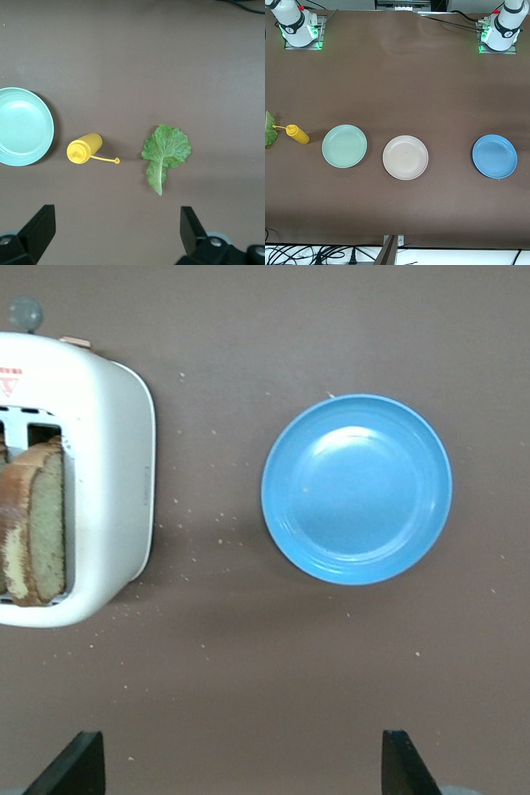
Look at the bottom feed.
end effector to the toaster located at x=111, y=471 axial ... 8 in.
the blue plate located at x=357, y=489 lateral side relative to the gripper ... Right.
the blue plate located at x=357, y=489 camera distance ... 20 in.
hand-cam up/down offset from the tool axis to the blue plate located at x=357, y=489 ... Up: 4 in.
L/R offset from the fingertips to the toaster located at x=111, y=471 ... Left: 5 in.
